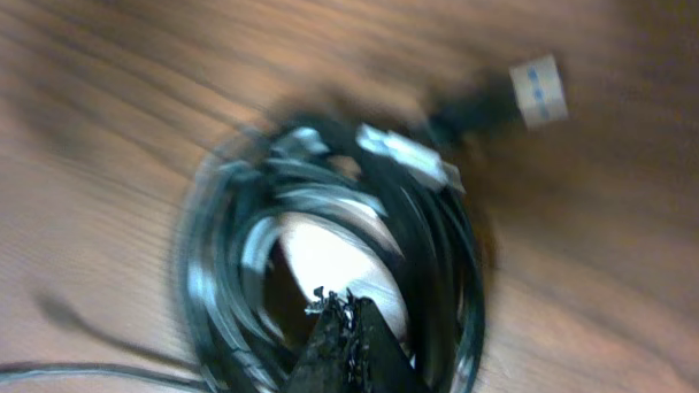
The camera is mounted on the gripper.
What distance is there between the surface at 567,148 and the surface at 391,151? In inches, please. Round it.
Roughly 2 in in a straight line.
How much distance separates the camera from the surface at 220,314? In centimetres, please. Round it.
Its depth is about 16 cm.
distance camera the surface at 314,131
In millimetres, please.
Approximately 141 mm.
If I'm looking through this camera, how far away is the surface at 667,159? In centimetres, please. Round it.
Maybe 12 cm.
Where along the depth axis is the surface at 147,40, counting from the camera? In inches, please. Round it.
Around 6 in.
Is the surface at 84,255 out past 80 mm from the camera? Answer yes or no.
yes
